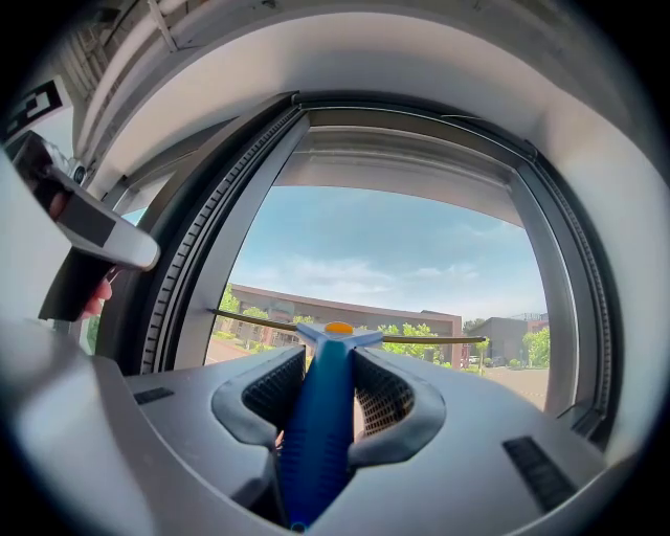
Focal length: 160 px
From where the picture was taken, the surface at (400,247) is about 33.6 cm away.
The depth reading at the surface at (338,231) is 36.8 cm.
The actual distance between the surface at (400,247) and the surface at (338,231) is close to 14.7 cm.
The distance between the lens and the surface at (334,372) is 7.1 cm.
